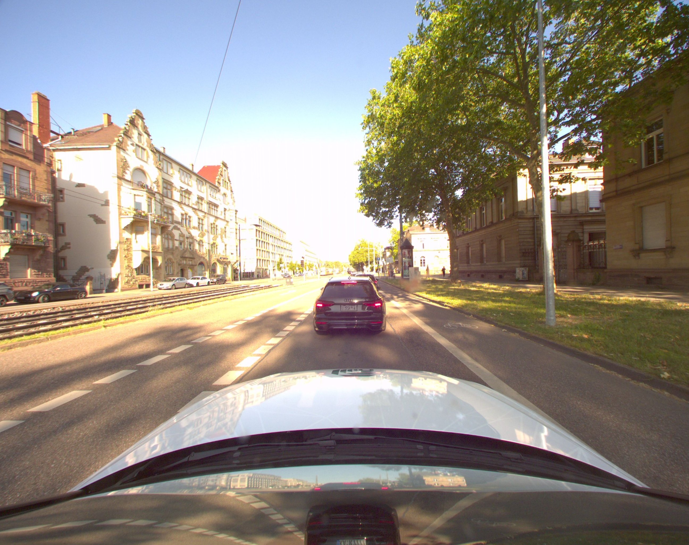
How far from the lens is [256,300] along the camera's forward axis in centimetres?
1410

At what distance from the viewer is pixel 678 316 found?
5870 mm

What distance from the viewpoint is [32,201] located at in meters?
21.0

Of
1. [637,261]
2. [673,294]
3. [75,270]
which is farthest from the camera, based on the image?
[75,270]

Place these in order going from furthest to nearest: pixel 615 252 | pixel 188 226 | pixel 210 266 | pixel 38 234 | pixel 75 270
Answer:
pixel 210 266 → pixel 188 226 → pixel 75 270 → pixel 38 234 → pixel 615 252

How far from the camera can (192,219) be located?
42481 millimetres

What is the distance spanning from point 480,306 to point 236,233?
2196 inches

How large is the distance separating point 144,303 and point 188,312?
7.91 meters

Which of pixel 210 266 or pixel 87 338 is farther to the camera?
pixel 210 266

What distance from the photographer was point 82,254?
28647 mm

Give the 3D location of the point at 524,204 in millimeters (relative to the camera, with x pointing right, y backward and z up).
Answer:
(14708, -21599, 5506)

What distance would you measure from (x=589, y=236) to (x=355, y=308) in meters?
27.7

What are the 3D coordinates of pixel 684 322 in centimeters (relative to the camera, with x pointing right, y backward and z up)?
(701, -540, -106)

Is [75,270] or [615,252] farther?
[75,270]

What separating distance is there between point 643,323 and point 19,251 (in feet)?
116

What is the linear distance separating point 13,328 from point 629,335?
53.0ft

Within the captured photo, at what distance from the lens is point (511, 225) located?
892 inches

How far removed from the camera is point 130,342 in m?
5.80

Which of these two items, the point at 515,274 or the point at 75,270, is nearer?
the point at 515,274

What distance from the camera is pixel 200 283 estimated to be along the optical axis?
121ft

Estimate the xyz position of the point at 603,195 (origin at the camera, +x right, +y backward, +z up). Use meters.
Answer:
(13.94, -14.14, 4.07)

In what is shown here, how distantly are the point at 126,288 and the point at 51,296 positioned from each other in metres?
11.7

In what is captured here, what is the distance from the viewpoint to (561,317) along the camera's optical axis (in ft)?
22.4
